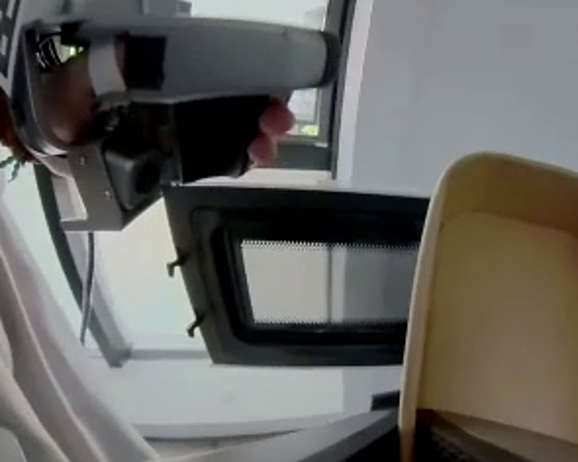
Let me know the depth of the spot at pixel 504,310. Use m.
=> It's roughly 0.114m from the lens.
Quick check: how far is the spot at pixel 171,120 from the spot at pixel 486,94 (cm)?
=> Just about 64.3cm.
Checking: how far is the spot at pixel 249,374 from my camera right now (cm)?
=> 109.5cm.
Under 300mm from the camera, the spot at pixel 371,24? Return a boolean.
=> False
